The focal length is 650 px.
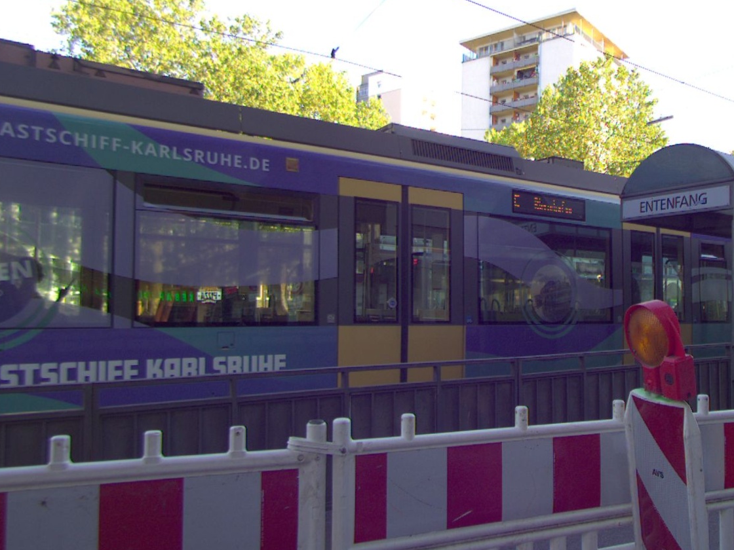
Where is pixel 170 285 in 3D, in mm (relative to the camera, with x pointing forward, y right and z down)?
(6007, -1687, 94)

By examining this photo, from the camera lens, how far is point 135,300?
579 cm

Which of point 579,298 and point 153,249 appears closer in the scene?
point 153,249

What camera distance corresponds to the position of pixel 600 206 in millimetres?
8357

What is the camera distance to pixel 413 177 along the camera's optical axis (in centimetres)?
701

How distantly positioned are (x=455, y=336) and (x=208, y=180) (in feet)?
9.87

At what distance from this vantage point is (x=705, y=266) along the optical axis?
30.7 ft

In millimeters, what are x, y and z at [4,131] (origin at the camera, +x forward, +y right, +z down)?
(5434, -2705, -1047)

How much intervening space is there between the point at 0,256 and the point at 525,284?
5204 mm

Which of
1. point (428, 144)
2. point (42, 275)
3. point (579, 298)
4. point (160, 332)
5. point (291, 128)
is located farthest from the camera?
point (579, 298)

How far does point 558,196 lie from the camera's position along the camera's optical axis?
8027mm

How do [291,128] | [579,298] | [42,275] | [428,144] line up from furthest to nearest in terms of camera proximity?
1. [579,298]
2. [428,144]
3. [291,128]
4. [42,275]

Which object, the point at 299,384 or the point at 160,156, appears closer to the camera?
the point at 160,156

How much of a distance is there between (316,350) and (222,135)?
211cm

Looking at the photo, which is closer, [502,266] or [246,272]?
[246,272]

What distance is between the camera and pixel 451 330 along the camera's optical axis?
718 cm

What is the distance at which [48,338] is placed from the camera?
545 cm

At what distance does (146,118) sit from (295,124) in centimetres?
143

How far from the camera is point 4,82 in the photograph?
5599mm

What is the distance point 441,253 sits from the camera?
7201mm

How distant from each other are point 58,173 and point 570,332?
576 cm

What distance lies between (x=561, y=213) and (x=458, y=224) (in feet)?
5.45

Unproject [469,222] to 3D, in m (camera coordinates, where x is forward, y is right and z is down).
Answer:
(7.39, 1.19, -0.59)
